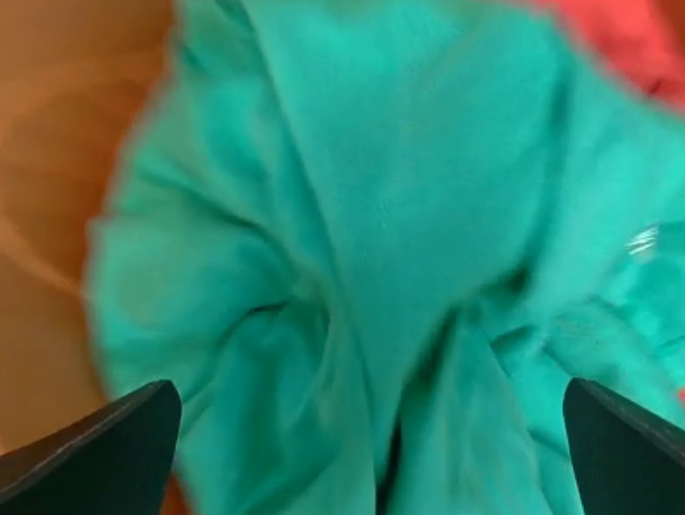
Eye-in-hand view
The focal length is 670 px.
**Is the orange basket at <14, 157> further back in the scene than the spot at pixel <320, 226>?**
Yep

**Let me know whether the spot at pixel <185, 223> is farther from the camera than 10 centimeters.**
Yep

